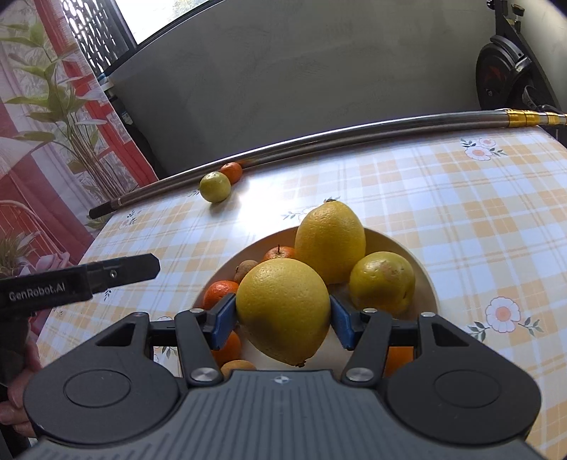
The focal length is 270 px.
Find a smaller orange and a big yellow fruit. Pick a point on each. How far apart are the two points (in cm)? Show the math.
Smaller orange: at (231, 170), depth: about 40.8 cm
Big yellow fruit: at (282, 299), depth: about 11.2 cm
Gap in the image plane: about 15.2 cm
Depth gap = 40.8 - 11.2 = 29.6 cm
Total distance = sqrt(gap in the image plane^2 + depth gap^2) = sqrt(15.2^2 + 29.6^2) = 33.3 cm
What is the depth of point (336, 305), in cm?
11.6
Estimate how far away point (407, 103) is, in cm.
114.5
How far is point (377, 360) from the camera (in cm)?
6.2
